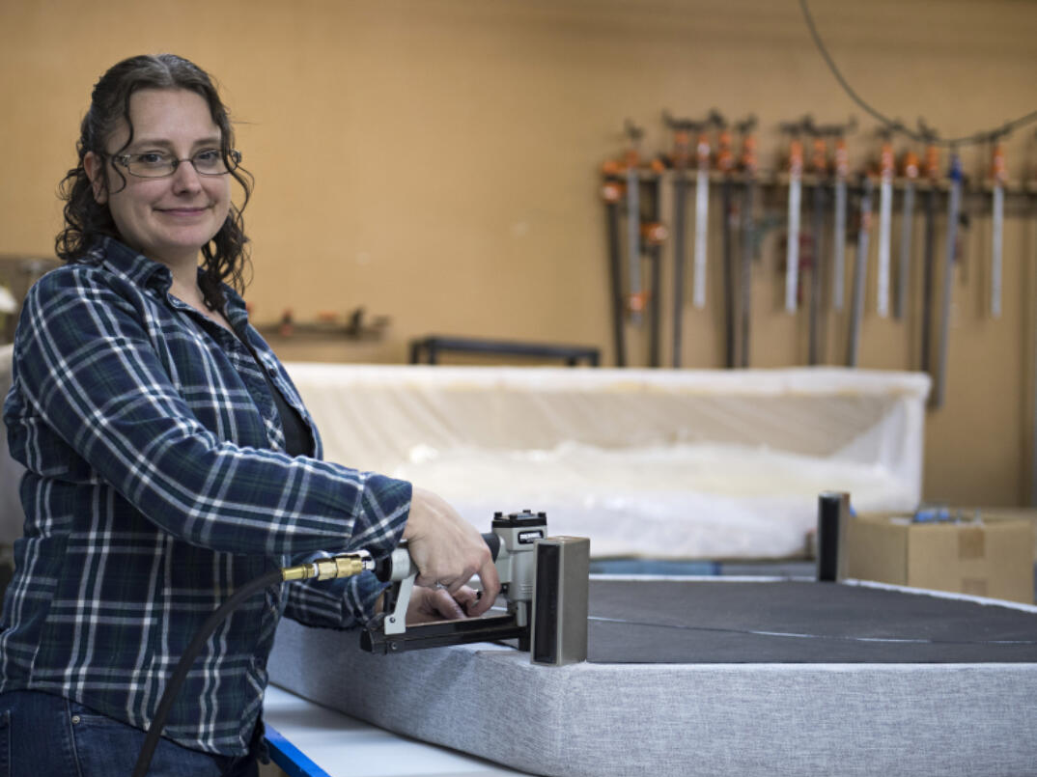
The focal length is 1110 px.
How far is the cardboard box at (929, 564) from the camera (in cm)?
234.6
